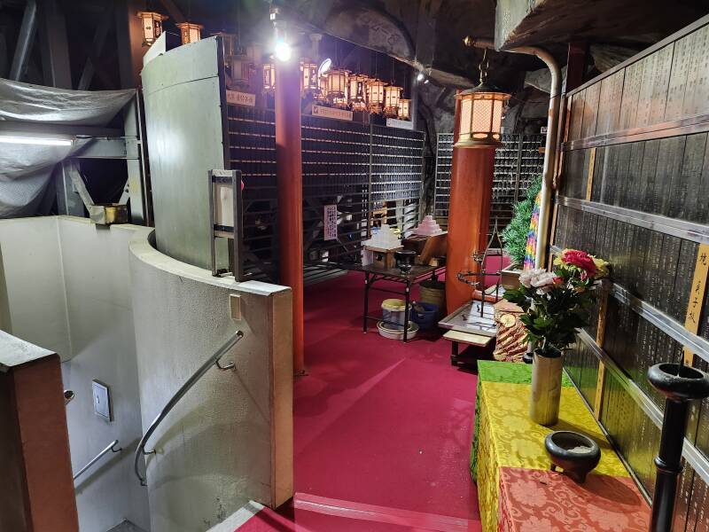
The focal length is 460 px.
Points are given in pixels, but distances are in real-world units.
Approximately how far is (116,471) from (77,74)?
7.12 meters

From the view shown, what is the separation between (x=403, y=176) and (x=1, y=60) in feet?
27.4

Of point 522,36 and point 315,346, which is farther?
point 315,346

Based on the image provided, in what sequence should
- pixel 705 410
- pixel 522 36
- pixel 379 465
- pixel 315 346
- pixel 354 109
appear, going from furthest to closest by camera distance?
pixel 354 109, pixel 315 346, pixel 379 465, pixel 522 36, pixel 705 410

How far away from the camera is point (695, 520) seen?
162 centimetres

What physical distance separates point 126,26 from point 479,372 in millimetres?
7236

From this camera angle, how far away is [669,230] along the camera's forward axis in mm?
1840

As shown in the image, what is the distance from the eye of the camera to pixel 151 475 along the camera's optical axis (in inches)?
172

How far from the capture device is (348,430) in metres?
4.38

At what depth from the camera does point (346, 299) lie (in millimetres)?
8641

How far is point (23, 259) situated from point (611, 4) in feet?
24.4

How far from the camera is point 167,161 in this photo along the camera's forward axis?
442 centimetres

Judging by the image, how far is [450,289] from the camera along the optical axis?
700 cm

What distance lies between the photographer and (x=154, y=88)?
441 cm

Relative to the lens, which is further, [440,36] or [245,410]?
[440,36]

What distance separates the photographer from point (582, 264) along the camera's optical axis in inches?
92.0

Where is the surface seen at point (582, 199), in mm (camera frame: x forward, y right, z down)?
(2904, 1437, -416)

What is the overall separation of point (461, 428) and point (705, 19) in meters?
3.68

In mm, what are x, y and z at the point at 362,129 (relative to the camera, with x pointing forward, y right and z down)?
(9812, 179, -2914)

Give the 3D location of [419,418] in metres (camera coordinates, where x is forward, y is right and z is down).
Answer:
(4.59, 0.65, 1.51)

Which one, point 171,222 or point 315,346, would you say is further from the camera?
point 315,346

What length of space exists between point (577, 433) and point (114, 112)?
21.9 ft

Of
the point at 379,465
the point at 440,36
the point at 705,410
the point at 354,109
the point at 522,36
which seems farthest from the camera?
the point at 354,109
